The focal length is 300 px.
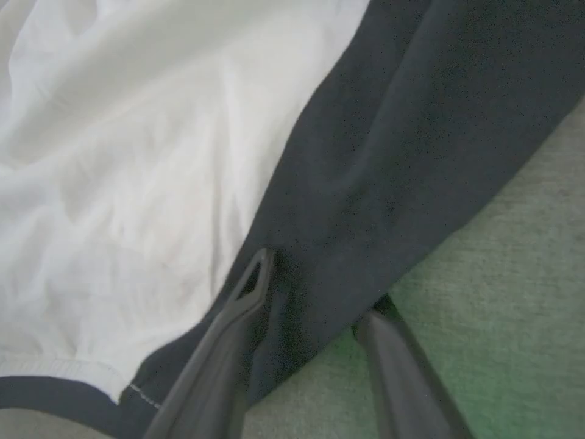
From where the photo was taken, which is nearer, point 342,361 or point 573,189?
point 573,189

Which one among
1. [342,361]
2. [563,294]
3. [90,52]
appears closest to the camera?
[563,294]

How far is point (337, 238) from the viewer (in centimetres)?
10.0

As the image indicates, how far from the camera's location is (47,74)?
0.466 feet

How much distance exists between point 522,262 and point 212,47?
130 mm

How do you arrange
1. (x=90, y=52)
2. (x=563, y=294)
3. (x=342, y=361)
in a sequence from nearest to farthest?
(x=563, y=294), (x=342, y=361), (x=90, y=52)

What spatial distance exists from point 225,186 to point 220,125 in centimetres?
2.3

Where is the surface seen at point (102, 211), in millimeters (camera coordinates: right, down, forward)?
(-78, -3, 127)

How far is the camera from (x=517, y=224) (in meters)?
0.08

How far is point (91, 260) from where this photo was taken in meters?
0.13

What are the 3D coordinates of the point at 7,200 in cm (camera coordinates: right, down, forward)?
(-14.1, -1.0, 15.1)

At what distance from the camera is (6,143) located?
157 mm

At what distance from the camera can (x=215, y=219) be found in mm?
110

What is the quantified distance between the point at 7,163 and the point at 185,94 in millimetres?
110

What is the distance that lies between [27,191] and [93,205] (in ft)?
0.15

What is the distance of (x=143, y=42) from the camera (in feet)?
0.43

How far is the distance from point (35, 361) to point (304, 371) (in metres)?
0.13

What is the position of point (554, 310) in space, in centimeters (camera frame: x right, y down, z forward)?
(6.8, 2.4, 7.3)

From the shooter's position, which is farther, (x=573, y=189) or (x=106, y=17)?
(x=106, y=17)

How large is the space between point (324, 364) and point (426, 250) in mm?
52

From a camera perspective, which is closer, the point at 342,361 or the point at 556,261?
the point at 556,261

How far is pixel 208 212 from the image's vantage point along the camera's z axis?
0.363 ft

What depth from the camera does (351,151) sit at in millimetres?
100
